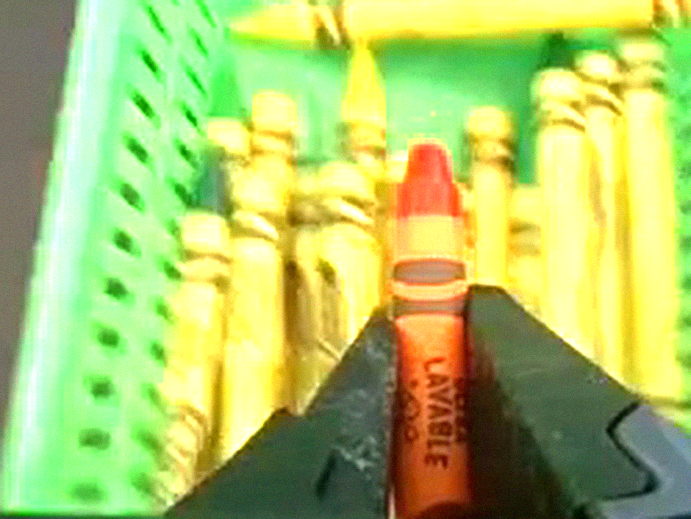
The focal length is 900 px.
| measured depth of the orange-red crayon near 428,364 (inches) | 3.5 |
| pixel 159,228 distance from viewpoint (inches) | 5.5 |
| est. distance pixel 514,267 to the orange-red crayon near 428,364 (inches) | 2.9 |
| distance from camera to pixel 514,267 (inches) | 6.3 |
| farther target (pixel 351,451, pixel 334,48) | pixel 334,48 |
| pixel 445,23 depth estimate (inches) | 6.3 |
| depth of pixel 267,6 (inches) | 6.5 |
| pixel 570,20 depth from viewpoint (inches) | 6.2 |
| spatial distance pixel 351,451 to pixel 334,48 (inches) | 4.4 |
